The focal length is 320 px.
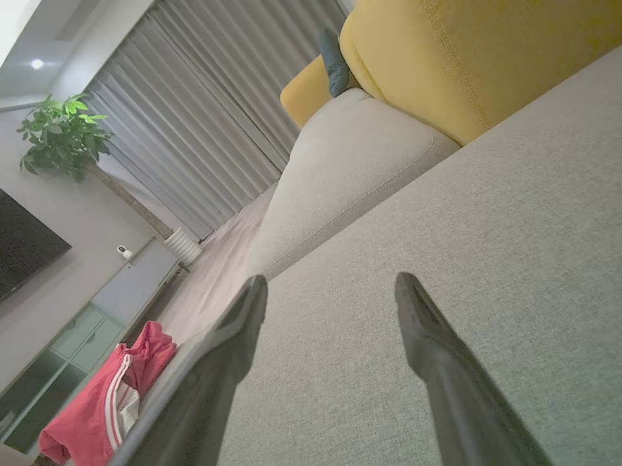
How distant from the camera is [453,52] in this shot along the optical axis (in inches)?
19.06

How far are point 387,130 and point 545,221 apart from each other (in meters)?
0.649

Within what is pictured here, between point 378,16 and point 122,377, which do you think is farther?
point 378,16

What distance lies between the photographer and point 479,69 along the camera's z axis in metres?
0.481

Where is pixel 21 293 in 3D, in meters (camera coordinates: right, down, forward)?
(-2.089, 0.435, 2.303)

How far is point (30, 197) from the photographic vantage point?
2.801 meters

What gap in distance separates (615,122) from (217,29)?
3.893 m

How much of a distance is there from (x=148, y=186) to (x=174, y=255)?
4.438 ft

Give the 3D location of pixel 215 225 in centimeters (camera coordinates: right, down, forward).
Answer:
(-127.1, -9.2, 434.6)

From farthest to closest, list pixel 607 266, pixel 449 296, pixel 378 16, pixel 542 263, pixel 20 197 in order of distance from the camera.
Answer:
1. pixel 20 197
2. pixel 378 16
3. pixel 449 296
4. pixel 542 263
5. pixel 607 266

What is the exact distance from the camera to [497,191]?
0.277 m

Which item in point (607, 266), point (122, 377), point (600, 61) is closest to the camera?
point (607, 266)

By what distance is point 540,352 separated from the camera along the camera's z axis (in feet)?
0.515

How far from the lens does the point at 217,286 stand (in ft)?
7.219

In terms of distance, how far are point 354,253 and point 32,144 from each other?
3.834 m

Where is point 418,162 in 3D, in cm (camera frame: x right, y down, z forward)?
(20.5, -13.4, 60.8)

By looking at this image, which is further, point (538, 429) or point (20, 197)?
point (20, 197)

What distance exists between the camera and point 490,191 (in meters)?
0.283

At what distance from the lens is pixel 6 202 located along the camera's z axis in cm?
253.2

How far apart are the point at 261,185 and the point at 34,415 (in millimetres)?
2999

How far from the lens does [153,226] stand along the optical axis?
3.561 metres

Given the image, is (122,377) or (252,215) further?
(252,215)

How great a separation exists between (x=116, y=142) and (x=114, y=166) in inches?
10.91
